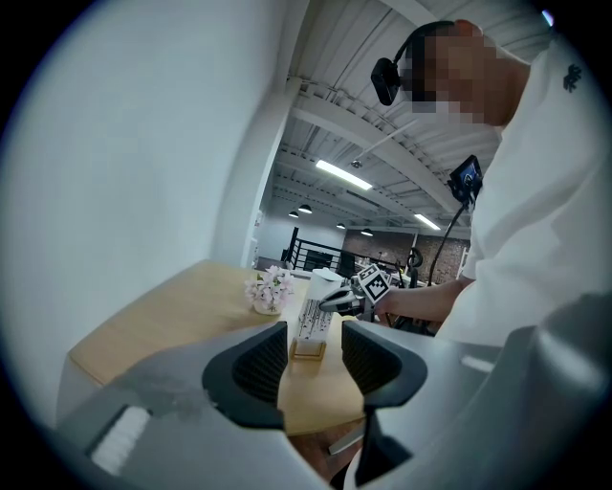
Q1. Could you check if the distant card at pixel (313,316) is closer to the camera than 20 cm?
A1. no

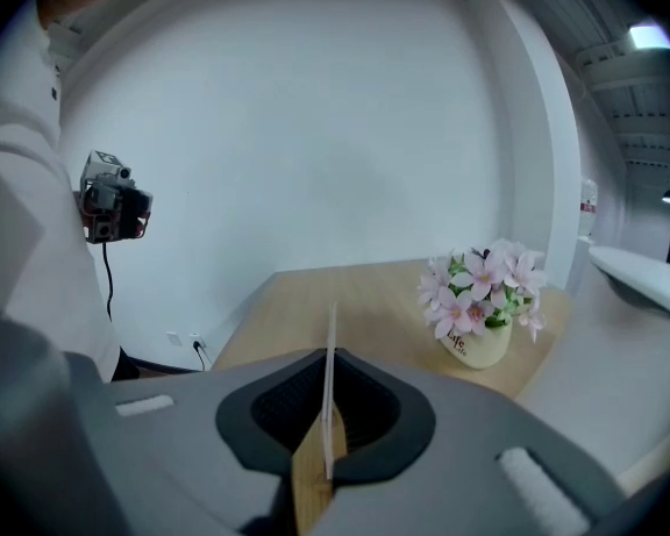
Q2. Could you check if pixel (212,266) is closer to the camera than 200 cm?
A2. yes

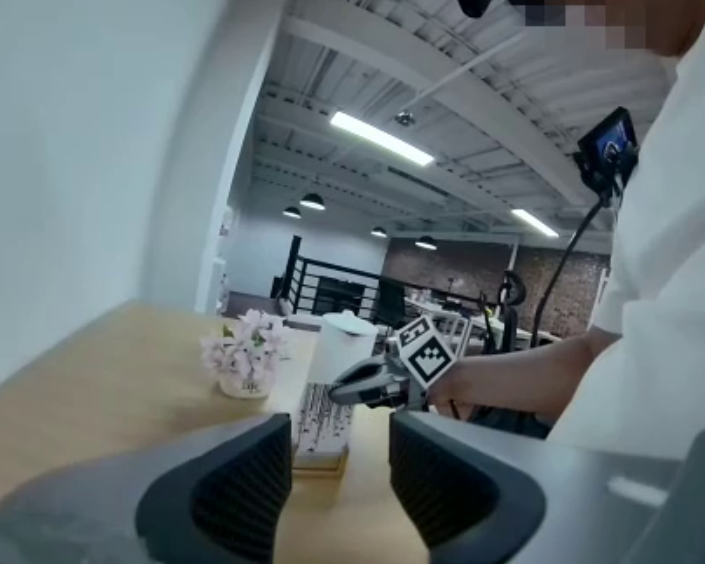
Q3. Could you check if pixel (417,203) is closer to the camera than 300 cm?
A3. no

